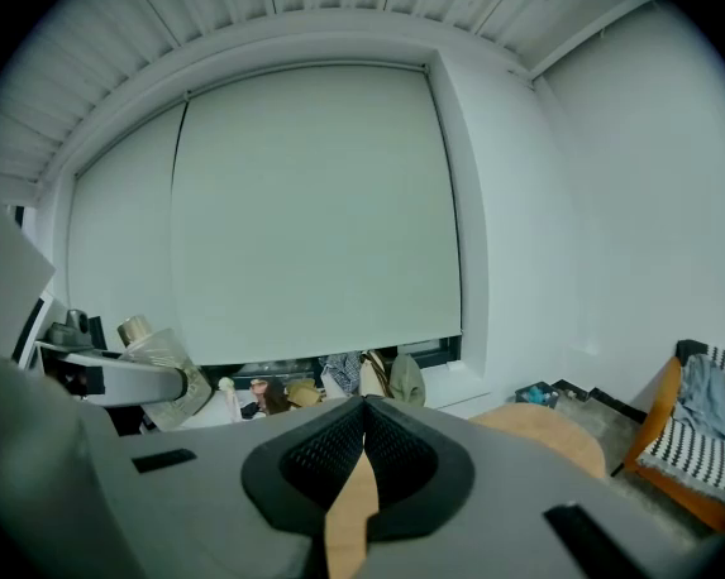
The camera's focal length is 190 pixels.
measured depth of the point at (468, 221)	1.01 m.
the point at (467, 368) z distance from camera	1.10 m.
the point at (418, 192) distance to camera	1.04 m.
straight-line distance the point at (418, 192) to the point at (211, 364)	1.61 m.
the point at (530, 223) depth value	0.91 m.
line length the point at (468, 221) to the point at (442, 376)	0.96 m.
